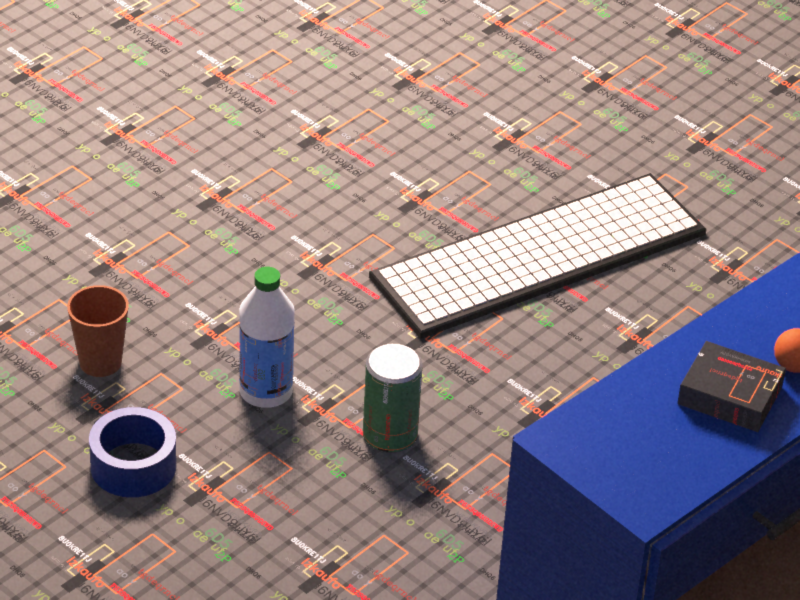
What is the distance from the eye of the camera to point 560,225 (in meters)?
3.369

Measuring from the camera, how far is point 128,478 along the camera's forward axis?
297.9 centimetres

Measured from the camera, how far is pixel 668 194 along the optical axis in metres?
3.430

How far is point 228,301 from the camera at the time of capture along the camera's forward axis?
3.258 metres

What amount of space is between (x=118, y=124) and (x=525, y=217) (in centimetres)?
57.6

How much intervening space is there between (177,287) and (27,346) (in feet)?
0.695

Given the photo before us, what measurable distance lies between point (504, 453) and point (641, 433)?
0.471 m

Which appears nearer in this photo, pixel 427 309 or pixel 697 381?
pixel 697 381

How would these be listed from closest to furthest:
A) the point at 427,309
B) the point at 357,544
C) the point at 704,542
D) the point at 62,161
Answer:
the point at 704,542 → the point at 357,544 → the point at 427,309 → the point at 62,161

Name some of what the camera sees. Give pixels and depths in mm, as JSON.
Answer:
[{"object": "can", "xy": [392, 398], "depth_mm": 3006}, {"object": "bottle", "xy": [266, 342], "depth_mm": 3048}]

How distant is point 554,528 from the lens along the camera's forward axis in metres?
2.626

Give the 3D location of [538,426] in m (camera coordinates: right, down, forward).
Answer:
(0.141, 0.128, 2.628)

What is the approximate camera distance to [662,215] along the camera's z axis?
3398 millimetres

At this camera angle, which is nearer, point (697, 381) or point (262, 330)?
point (697, 381)

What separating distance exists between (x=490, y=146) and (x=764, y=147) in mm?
376

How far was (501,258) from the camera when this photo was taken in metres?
3.318

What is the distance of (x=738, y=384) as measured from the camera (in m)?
2.645

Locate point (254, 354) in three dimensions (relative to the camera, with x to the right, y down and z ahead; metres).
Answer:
(-0.172, 0.065, 3.065)
